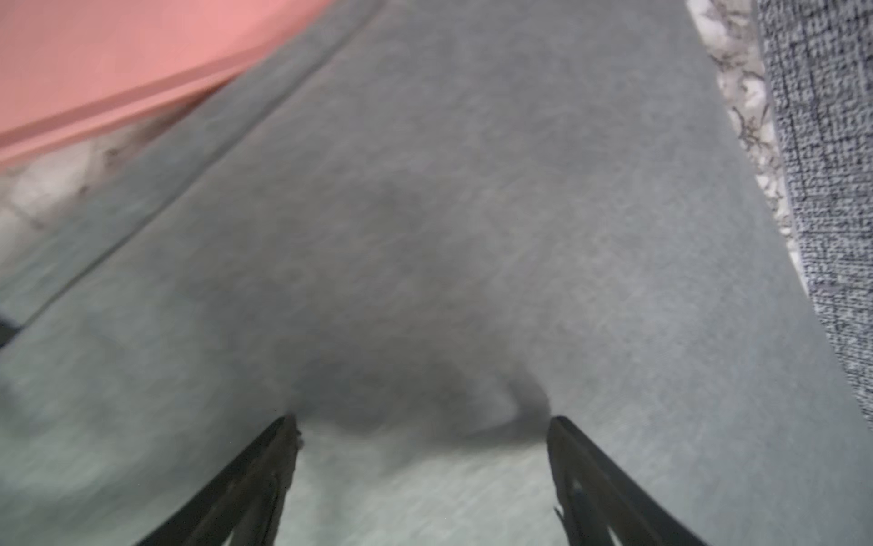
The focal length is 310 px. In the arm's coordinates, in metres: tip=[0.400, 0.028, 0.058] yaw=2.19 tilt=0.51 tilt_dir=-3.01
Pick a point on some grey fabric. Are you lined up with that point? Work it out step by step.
Grey fabric: pixel (480, 243)
Where the gripper would land: (425, 431)
Error right in the picture ≈ 0.019 m
Error up in the picture ≈ 0.059 m
Picture right, in the arm's axes = (cos(yaw), sin(yaw)) = (cos(2.19), sin(2.19)) = (-0.580, 0.814)
Picture up, in the arm's axes = (-sin(yaw), cos(yaw)) = (-0.814, -0.580)
Move = error right × picture right + error up × picture up = 0.019 × (-0.580, 0.814) + 0.059 × (-0.814, -0.580) = (-0.059, -0.019) m
Goal = tip + move = (0.400, 0.028) + (-0.059, -0.019) = (0.341, 0.009) m
Length of the move = √((-0.059)² + (-0.019)²) = 0.062 m
Lined up (within 0.02 m)? 0.062 ≥ 0.02, so no
